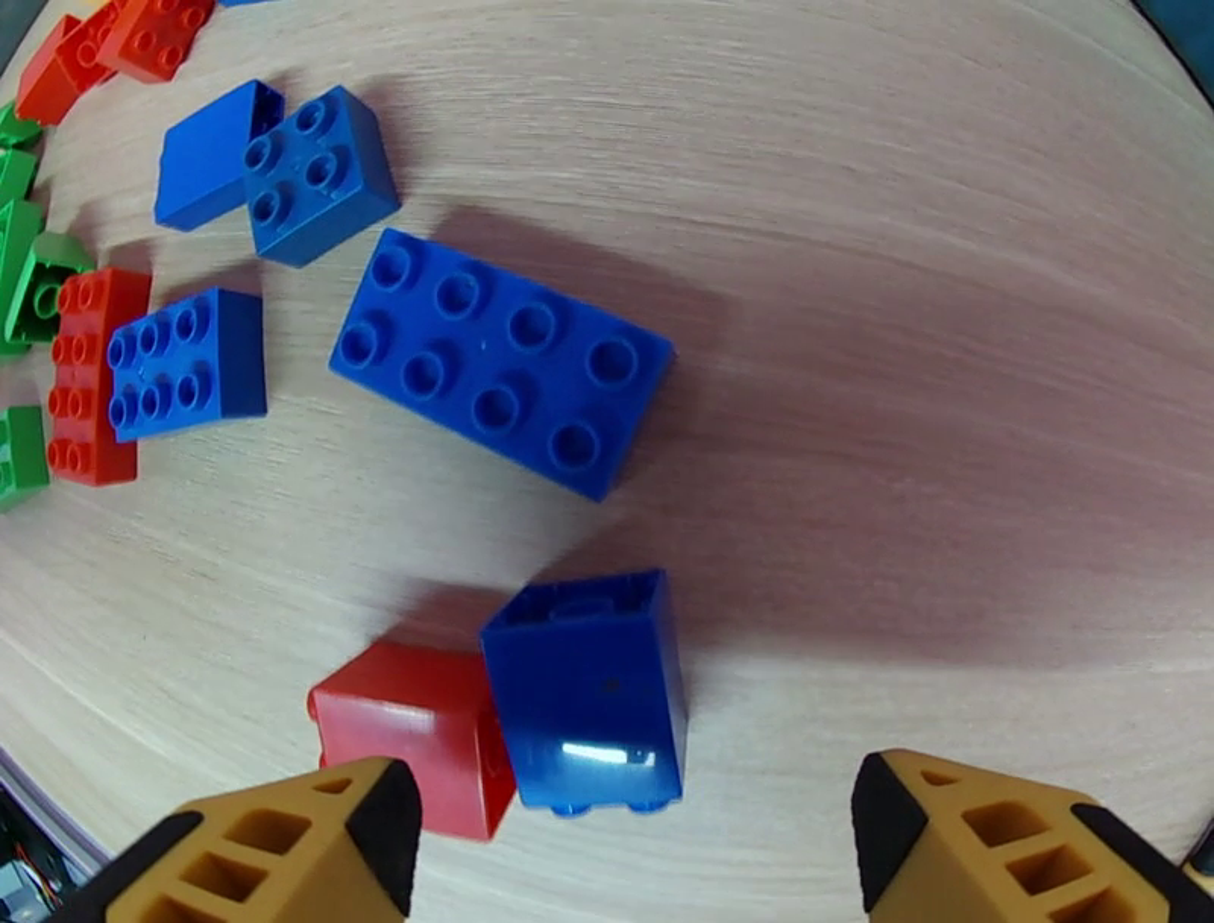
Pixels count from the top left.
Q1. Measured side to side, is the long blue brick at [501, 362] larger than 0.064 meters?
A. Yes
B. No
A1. B

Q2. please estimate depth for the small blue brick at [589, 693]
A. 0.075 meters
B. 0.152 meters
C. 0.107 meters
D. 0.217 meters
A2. C

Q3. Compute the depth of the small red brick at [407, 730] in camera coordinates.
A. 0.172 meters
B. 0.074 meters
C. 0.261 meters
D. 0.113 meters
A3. D

